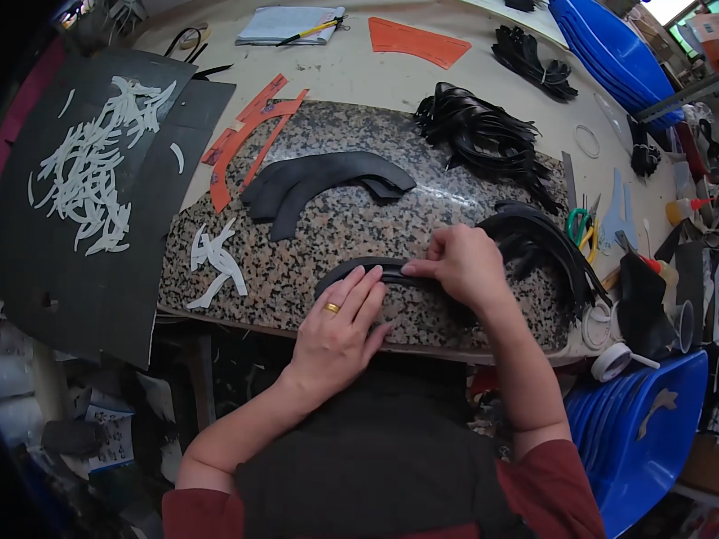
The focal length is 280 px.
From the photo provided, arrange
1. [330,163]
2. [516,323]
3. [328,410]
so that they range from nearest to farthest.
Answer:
[516,323], [328,410], [330,163]

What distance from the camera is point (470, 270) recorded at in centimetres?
26.3

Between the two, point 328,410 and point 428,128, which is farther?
point 428,128

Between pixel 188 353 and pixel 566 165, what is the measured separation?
1138 mm

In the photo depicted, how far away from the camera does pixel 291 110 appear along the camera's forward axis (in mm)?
374

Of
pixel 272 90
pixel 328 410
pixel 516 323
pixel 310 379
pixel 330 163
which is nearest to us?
pixel 516 323

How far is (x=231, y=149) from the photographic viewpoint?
1.206ft

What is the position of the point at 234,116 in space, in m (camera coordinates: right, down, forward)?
(-0.223, -0.258, 0.387)

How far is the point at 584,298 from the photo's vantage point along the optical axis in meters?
0.34

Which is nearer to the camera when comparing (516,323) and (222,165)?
(516,323)

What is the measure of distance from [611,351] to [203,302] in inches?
27.52

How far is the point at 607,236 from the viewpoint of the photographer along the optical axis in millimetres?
385

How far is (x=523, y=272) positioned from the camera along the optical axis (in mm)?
357

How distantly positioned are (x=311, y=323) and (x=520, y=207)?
32.5 centimetres

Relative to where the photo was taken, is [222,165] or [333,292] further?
[222,165]

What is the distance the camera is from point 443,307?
0.35m

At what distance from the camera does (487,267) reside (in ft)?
0.88

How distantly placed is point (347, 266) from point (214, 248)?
18.8 centimetres

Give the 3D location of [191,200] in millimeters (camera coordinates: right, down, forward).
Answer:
(-267, -107, 368)

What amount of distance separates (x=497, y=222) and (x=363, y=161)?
0.667ft

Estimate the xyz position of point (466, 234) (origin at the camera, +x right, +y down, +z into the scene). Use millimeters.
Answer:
(115, -39, 282)

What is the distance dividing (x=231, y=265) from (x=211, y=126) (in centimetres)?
25.6

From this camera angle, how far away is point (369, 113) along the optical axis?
0.38 m
